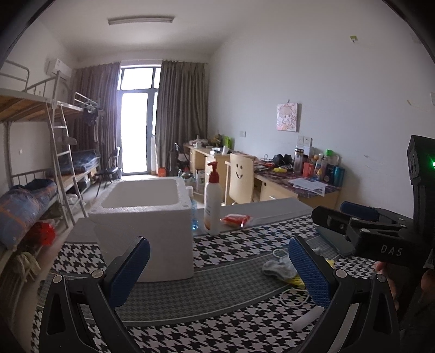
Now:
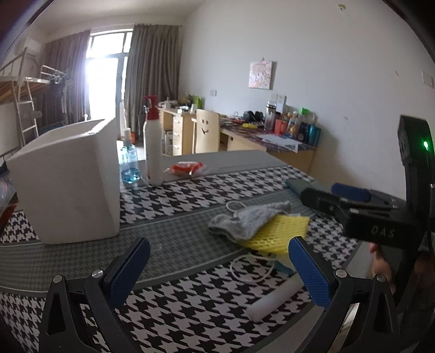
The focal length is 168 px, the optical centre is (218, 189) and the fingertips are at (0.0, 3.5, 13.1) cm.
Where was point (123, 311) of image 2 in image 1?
[206, 331]
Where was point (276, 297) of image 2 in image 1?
[310, 315]
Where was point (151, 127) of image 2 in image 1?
[213, 188]
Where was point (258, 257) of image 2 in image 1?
[298, 289]
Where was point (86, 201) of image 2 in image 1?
[173, 253]
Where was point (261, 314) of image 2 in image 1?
[301, 326]
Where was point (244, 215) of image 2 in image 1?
[288, 260]
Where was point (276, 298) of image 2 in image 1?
[310, 316]
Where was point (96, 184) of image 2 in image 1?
[185, 242]
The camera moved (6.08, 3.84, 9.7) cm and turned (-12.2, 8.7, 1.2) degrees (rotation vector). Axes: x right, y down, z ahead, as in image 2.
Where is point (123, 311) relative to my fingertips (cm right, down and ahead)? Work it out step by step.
In image 1: (206, 331)
Lens distortion: too large to triangulate
Estimated depth ~ 12.7 cm
Right of the camera ~ -10.6 cm
Down from the camera ~ 13.6 cm
Offset = (right, down, depth) - fingertips = (-10.6, 13.6, 12.7) - (0.0, 3.5, 13.1) = (-10.6, 10.1, -0.4) cm
Between the fingers? no
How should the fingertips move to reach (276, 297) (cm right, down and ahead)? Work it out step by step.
In image 1: (310, 315)
Lens distortion: too large to triangulate
Estimated depth ~ 15.9 cm
Right of the camera ~ 6.8 cm
Down from the camera ~ 12.8 cm
Offset = (right, down, depth) - fingertips = (6.8, 12.8, 15.9) - (0.0, 3.5, 13.1) = (6.8, 9.3, 2.8) cm
Between the fingers? no
